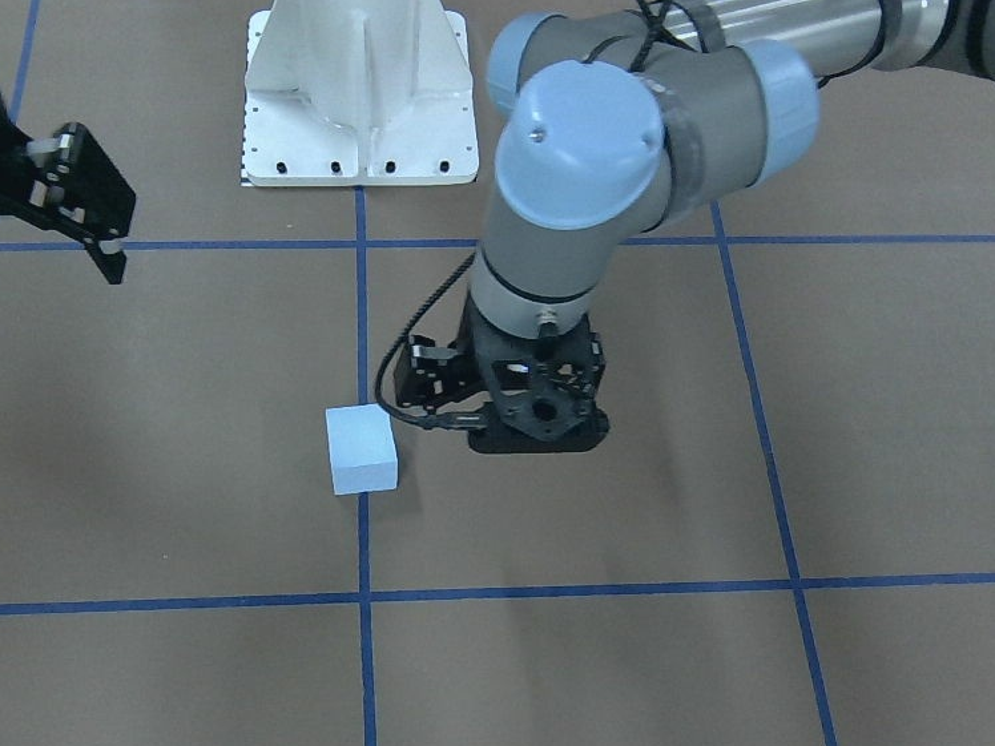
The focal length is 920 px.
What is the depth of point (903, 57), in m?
0.721
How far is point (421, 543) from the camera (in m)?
0.854
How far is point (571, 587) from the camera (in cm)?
84.9
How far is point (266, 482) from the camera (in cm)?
87.8
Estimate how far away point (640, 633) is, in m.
0.836
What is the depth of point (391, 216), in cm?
101.2
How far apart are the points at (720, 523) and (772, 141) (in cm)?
45.6
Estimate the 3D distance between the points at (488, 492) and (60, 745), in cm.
43.7
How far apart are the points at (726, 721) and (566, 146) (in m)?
0.559
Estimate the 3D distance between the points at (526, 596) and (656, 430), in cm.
22.4
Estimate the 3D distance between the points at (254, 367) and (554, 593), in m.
0.373
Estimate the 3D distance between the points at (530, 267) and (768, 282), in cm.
60.8
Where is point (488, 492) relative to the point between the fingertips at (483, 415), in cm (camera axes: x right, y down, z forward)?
1.4, 6.3, 14.7
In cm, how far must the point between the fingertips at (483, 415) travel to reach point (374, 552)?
19.0
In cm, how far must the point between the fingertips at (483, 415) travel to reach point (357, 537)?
19.4
